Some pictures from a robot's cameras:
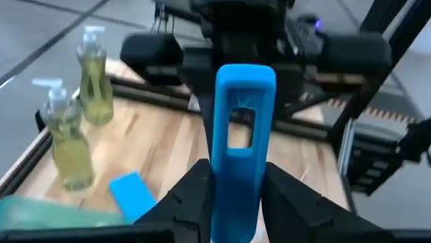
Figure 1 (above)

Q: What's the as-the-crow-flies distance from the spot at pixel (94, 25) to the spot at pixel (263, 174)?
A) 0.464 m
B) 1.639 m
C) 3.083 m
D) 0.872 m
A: C
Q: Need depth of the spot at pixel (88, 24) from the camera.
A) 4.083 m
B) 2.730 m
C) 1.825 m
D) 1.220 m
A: B
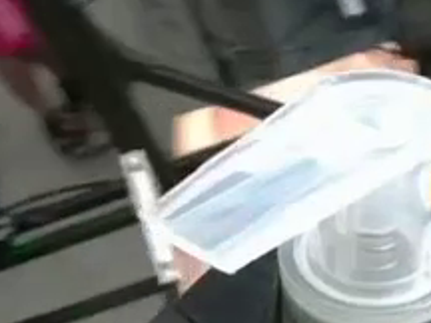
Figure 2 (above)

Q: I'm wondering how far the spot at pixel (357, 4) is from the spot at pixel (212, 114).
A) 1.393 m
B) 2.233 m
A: A
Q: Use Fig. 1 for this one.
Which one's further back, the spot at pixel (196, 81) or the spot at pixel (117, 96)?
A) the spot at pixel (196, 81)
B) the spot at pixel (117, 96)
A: B
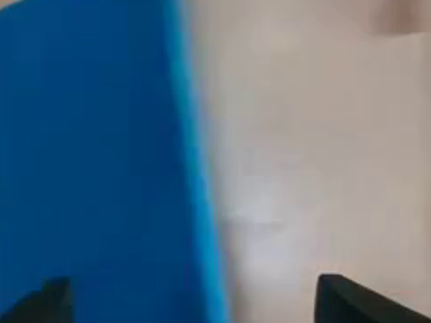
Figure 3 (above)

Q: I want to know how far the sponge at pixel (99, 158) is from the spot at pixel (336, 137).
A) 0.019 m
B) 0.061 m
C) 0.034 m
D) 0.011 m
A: B
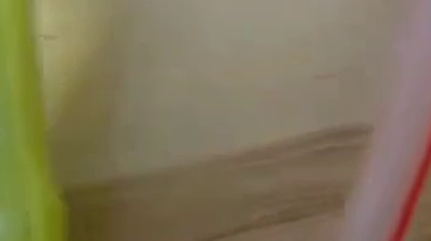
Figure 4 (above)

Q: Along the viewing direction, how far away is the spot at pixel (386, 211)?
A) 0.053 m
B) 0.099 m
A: B
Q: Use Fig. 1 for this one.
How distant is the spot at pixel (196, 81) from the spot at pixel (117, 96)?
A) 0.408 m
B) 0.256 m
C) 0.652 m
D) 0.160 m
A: C
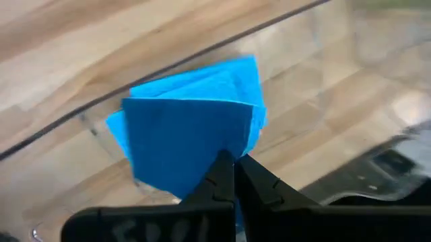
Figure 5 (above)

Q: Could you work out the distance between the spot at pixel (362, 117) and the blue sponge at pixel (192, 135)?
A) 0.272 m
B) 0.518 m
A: A
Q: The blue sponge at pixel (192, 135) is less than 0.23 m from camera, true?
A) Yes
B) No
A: A
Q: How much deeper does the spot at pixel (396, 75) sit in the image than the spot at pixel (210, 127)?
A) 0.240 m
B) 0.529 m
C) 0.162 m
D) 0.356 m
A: C
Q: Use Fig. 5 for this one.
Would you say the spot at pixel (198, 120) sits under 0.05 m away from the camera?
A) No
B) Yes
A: A
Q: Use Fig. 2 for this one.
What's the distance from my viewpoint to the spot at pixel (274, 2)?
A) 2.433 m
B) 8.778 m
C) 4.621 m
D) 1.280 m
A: A
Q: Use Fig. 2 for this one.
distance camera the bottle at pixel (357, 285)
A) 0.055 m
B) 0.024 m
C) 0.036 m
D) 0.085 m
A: D
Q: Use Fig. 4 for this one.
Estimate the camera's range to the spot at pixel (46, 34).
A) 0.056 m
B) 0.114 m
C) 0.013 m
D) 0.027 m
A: B
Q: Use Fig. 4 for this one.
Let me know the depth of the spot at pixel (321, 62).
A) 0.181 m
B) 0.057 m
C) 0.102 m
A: C
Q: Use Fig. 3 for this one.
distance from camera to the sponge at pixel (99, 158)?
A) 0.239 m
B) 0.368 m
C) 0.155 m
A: C
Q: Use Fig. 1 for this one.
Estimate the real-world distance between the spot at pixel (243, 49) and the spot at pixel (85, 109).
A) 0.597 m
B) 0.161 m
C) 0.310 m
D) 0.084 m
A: A
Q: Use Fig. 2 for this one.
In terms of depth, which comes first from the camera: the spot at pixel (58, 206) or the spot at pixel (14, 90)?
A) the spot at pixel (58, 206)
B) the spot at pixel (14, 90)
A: A
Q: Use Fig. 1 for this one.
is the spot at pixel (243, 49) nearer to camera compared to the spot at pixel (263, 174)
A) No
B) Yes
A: A
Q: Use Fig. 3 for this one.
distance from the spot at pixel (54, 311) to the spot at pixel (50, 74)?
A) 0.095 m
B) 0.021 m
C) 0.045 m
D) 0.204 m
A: A
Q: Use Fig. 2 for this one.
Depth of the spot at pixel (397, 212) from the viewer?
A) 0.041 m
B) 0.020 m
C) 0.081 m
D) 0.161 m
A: C
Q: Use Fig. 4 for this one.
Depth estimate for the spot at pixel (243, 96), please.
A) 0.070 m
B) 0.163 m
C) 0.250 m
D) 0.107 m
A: D
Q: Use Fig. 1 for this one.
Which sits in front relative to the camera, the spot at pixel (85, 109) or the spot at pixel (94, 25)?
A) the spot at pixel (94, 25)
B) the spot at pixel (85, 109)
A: B
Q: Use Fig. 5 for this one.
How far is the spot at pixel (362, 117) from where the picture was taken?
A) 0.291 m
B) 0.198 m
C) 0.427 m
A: A
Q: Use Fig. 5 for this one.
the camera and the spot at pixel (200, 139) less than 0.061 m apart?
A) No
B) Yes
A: A
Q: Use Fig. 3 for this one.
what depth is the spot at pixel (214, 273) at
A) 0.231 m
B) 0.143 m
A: B
